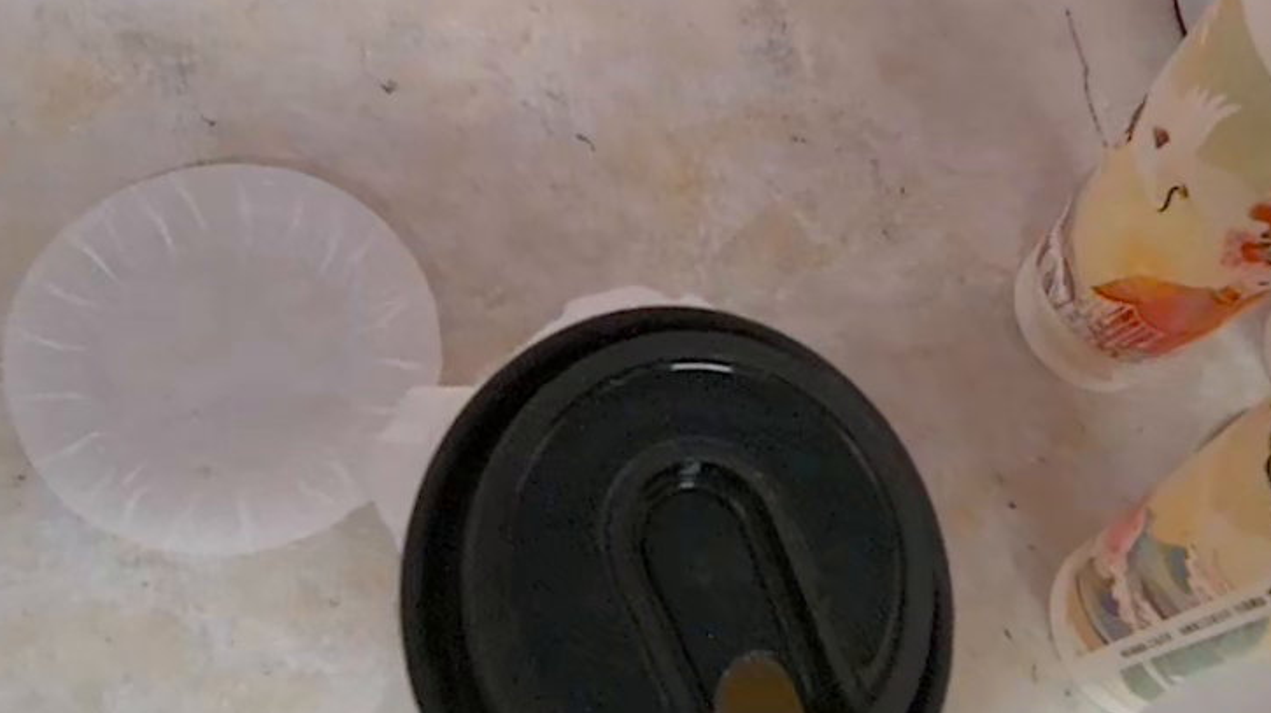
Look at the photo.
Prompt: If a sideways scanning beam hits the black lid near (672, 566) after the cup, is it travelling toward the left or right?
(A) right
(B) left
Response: B

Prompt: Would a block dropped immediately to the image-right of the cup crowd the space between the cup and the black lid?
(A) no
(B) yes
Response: A

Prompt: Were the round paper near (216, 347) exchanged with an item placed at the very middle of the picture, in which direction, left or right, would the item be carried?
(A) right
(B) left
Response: B

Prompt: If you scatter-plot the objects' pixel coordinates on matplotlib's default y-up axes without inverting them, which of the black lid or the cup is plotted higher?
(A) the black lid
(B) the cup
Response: A

